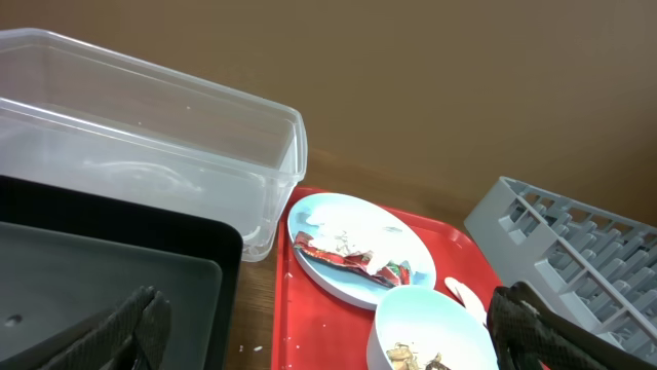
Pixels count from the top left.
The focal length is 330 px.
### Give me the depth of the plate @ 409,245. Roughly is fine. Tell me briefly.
428 millimeters, roughly.

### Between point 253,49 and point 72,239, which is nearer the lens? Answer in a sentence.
The closer one is point 72,239.

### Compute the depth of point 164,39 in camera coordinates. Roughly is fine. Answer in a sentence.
Its depth is about 505 millimeters.

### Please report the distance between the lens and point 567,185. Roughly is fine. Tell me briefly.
Around 720 millimeters.

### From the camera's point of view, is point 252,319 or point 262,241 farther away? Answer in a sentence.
Point 262,241 lies farther out.

